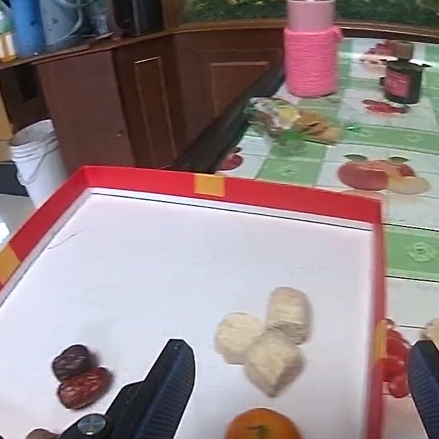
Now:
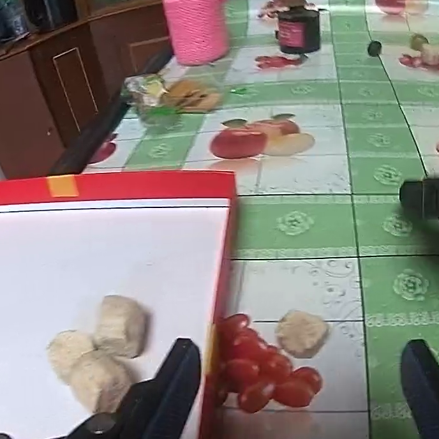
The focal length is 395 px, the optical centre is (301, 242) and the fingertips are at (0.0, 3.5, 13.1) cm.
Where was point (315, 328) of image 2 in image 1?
out of view
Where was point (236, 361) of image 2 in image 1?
[386, 356]
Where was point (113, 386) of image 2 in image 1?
[292, 363]
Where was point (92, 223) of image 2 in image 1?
[237, 223]
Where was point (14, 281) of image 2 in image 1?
[156, 262]
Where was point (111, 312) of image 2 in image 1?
[287, 300]
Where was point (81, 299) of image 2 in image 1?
[239, 288]
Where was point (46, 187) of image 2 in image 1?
[189, 182]
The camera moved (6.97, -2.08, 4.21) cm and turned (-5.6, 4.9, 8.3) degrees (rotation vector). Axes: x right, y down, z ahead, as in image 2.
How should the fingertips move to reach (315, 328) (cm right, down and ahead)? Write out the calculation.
Same point in image 1: out of view, so can't triangulate
Estimated depth ≈ 18.4 cm
Right of the camera = (x - centre x) × depth / focal length = (315 - 301) × 18.4 / 395 = 0.7 cm
Down from the camera = (y - centre y) × depth / focal length = (328 - 242) × 18.4 / 395 = 4.0 cm
Offset = (right, down, depth) - fingertips = (0.7, 4.0, 18.4) - (0.0, 3.5, 13.1) = (0.7, 0.5, 5.3) cm
Is that point where the fingertips would close? no
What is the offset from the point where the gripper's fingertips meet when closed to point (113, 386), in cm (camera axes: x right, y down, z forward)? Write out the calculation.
Same point in image 1: (292, 363)
Lens distortion: too large to triangulate
Estimated depth ≈ 15.3 cm
Right of the camera ≈ -8.4 cm
Down from the camera ≈ 6.4 cm
Offset = (right, down, depth) - fingertips = (-8.4, 6.4, 15.3) - (0.0, 3.5, 13.1) = (-8.4, 2.9, 2.2) cm
Is that point where the fingertips would close? no
